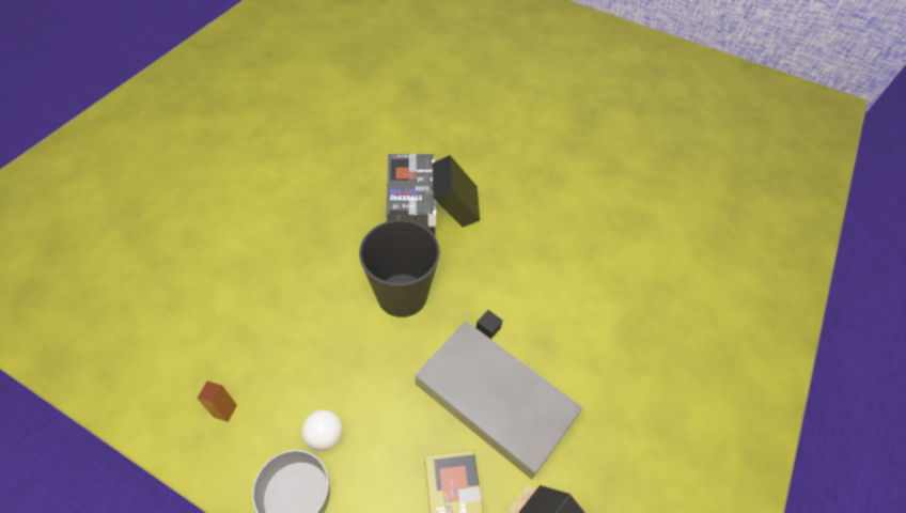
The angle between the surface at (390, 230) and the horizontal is 81°.
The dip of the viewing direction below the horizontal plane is 55°.
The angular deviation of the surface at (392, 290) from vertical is 7°.
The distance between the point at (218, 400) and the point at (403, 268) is 0.254 meters.
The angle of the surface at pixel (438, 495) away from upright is 90°.
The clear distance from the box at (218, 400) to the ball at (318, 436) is 0.082 meters.
